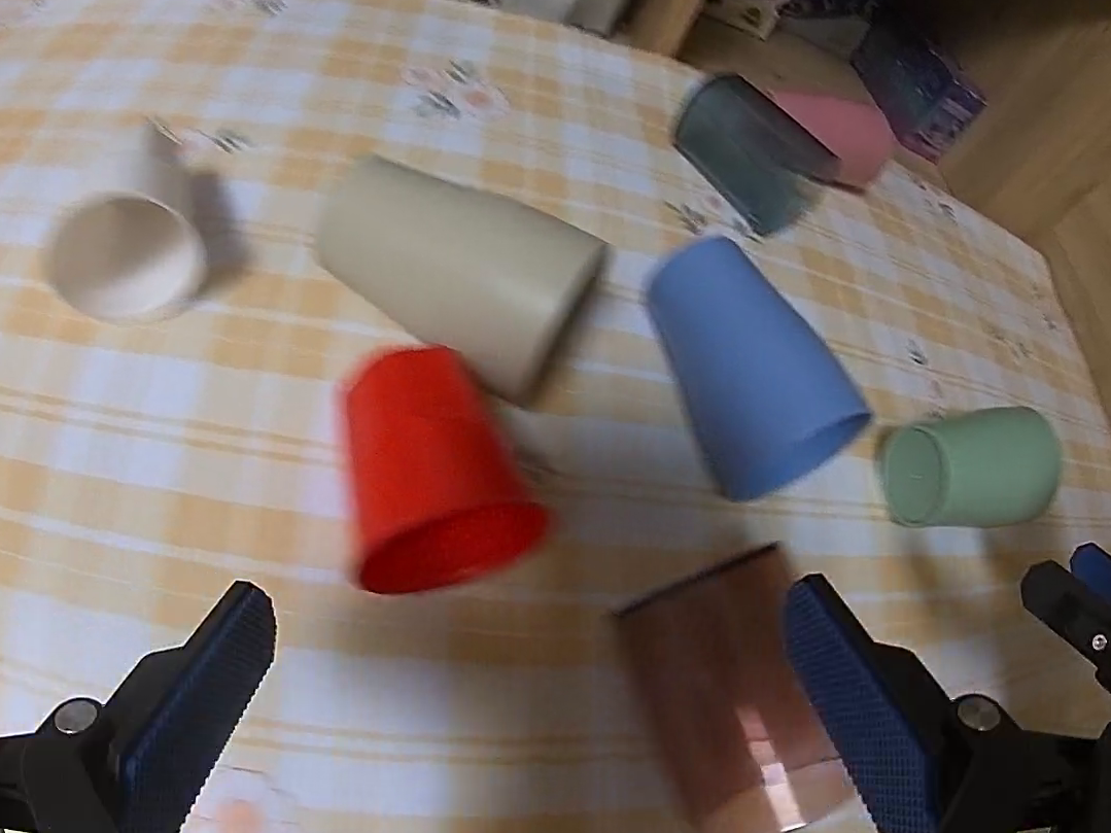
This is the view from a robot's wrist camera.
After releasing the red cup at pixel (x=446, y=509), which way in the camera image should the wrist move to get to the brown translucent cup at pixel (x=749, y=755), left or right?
right
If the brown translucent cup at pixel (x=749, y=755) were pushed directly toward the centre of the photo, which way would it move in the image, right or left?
left
